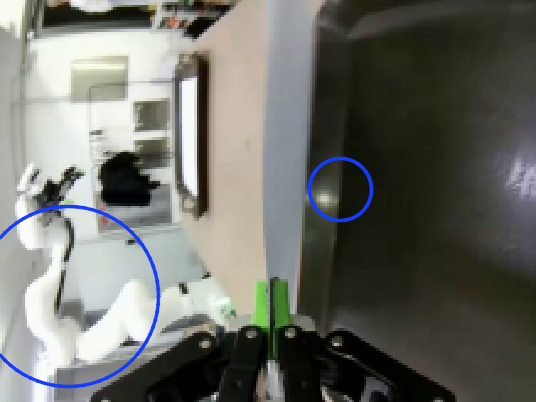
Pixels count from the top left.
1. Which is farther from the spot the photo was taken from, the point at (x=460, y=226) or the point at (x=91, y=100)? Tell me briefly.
Probably the point at (x=91, y=100).
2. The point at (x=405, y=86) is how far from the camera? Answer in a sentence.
It's about 20.0 cm away.
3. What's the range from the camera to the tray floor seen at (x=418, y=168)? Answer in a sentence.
The camera is 20.6 cm from the tray floor seen at (x=418, y=168).
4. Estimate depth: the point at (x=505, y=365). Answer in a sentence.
The point at (x=505, y=365) sits about 13.9 cm away.
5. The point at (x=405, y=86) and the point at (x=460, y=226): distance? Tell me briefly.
11.0 cm or so.
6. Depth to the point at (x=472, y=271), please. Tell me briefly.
Approximately 17.0 cm.
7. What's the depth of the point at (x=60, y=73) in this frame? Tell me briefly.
About 274.1 cm from the camera.
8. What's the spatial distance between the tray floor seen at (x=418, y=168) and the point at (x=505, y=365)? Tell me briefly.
Roughly 16.1 cm in a straight line.
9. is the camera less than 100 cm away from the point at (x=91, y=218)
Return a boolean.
false
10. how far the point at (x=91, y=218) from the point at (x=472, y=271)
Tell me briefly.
Around 399.2 cm.
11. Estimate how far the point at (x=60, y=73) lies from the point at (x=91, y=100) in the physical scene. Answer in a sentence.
It comes to 55.6 cm.
